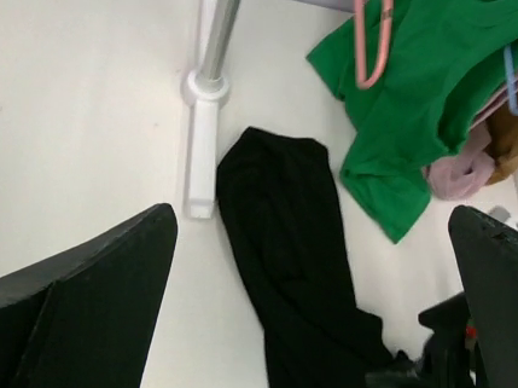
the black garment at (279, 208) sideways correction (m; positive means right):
-0.05
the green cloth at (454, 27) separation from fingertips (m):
0.41
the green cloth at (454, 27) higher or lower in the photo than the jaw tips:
higher
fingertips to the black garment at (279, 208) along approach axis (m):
0.23
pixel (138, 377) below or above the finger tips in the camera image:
below
